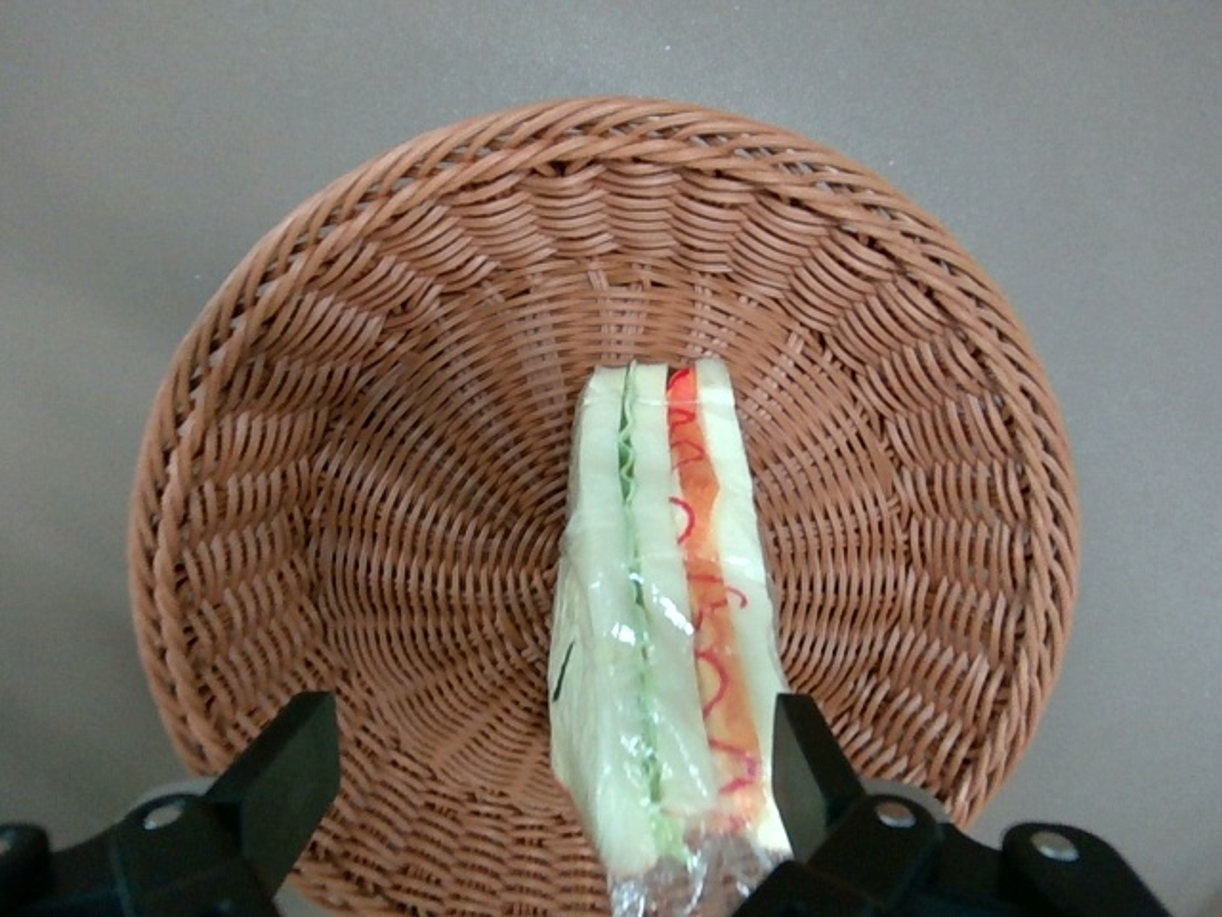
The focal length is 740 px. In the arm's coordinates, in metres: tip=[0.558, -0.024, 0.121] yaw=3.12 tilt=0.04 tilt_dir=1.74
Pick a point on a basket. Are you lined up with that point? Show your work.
Basket: pixel (350, 497)
Spot straight below the gripper: (568, 639)
Gap right in the picture ≈ -0.080 m
Gap up in the picture ≈ 0.021 m
Picture right, in the arm's axes = (cos(yaw), sin(yaw)) = (cos(3.12), sin(3.12)) = (-1.000, 0.022)
Picture up, in the arm's axes = (-sin(yaw), cos(yaw)) = (-0.022, -1.000)
Move = gap right × picture right + gap up × picture up = -0.080 × (-1.000, 0.022) + 0.021 × (-0.022, -1.000) = (0.080, -0.023) m
Target = tip + move = (0.558, -0.024) + (0.080, -0.023) = (0.638, -0.047) m
Length of the move = √(0.080² + (-0.023)²) = 0.083 m
Lined up (within 0.02 m)? 0.083 ≥ 0.02, so no
